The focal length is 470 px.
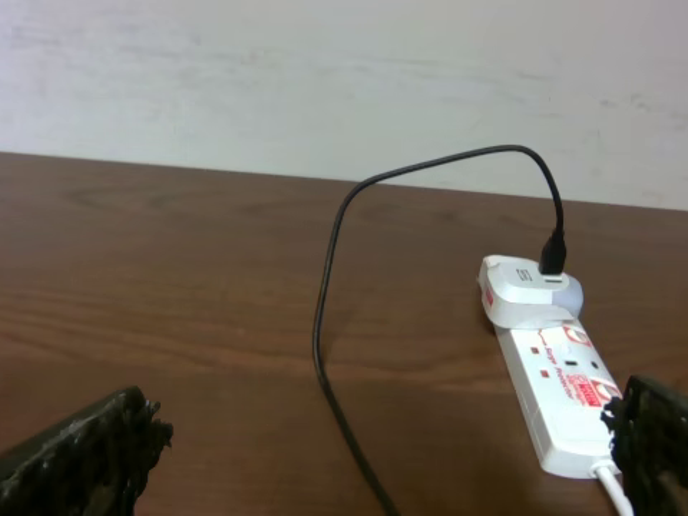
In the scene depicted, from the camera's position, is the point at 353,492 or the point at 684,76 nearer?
the point at 353,492

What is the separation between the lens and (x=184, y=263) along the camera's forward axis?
43.8 centimetres

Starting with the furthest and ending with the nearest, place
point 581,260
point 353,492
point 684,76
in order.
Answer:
point 684,76 → point 581,260 → point 353,492

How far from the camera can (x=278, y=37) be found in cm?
53.8

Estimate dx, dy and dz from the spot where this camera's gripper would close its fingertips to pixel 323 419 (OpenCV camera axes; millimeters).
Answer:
(-19, 67, 200)

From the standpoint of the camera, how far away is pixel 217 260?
0.445m

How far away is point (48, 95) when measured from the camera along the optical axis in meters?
0.590

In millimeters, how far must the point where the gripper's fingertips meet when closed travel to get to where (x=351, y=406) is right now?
219

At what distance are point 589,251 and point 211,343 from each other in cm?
40.7

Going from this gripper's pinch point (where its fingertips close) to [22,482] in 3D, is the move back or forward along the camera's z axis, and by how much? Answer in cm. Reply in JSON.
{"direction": "back", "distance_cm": 3.1}

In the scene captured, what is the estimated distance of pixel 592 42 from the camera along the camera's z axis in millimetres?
514

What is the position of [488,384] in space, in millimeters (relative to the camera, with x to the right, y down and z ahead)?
(102, 90, 323)

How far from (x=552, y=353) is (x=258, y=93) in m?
0.446

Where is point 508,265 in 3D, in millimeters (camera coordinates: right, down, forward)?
(126, 6, 349)

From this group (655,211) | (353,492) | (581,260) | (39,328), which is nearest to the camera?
(353,492)

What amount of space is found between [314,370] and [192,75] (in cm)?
41.2

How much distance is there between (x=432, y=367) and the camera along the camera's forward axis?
33.5 cm

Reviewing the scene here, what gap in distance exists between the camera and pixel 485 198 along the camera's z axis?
59.6 cm

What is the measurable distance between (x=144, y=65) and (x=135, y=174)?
5.20 inches

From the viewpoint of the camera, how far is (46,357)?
1.094 feet

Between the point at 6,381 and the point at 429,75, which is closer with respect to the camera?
the point at 6,381

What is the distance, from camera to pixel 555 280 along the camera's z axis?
339mm

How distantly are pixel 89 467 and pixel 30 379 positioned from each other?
298mm

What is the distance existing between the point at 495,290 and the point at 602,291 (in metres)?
0.171

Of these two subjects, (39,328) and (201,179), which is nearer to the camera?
(39,328)

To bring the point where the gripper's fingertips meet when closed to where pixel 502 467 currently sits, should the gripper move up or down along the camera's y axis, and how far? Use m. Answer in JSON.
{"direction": "down", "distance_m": 0.089}

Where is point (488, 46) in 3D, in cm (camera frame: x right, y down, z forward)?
(16.7, -24.5, 52.6)
